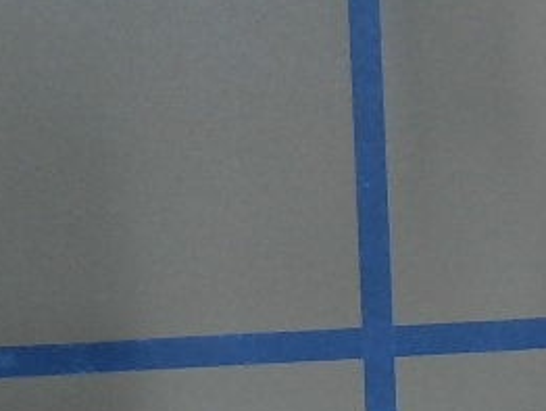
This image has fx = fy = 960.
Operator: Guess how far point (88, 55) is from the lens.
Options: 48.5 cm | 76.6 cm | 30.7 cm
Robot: 30.7 cm
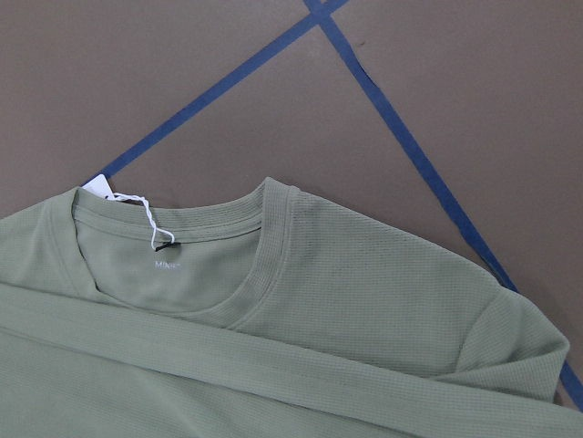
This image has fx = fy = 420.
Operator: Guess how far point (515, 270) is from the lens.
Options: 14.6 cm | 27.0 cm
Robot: 27.0 cm
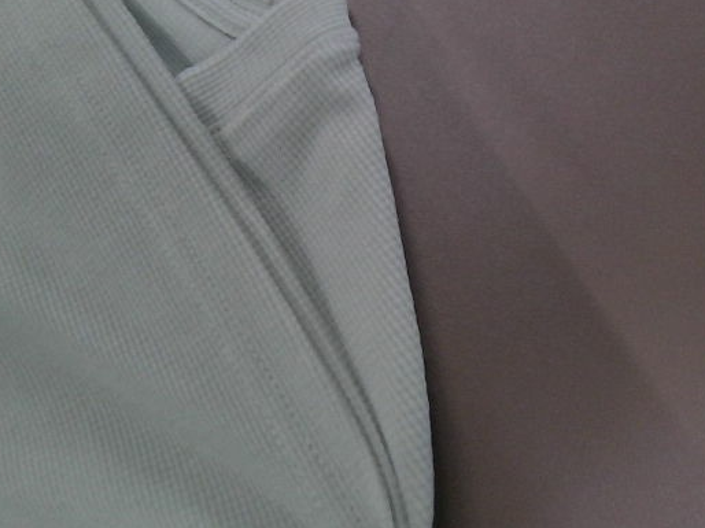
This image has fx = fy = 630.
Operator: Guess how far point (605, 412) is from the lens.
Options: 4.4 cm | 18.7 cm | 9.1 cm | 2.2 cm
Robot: 18.7 cm
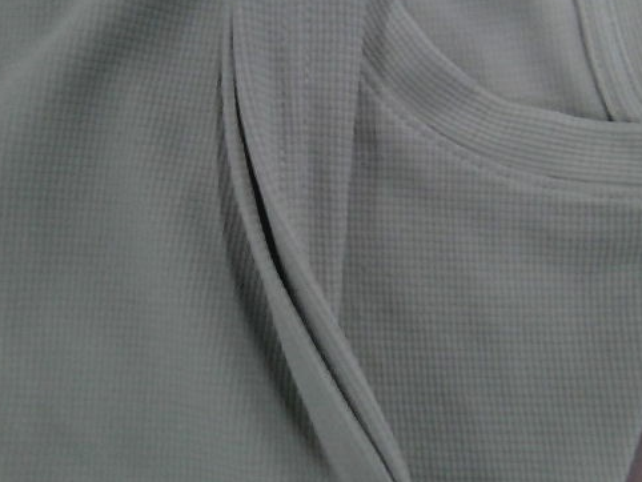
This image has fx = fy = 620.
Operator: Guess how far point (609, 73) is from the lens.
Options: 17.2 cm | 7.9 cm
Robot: 17.2 cm
